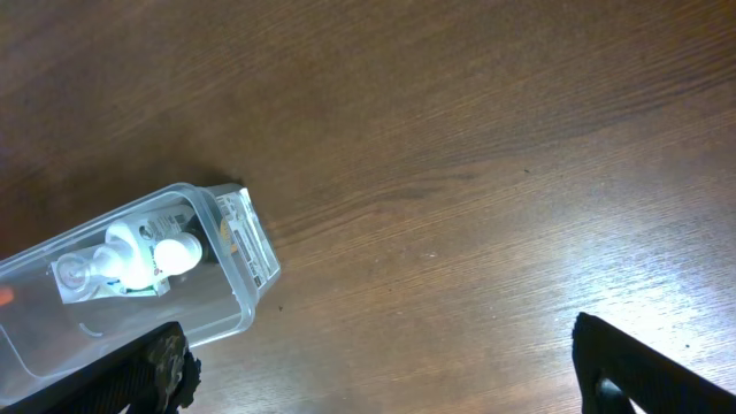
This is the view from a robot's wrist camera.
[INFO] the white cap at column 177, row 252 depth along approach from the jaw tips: 17 cm
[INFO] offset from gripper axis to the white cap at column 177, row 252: 14 cm left / 8 cm down
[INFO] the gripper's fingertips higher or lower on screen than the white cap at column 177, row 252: lower
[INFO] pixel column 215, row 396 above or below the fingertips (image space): below
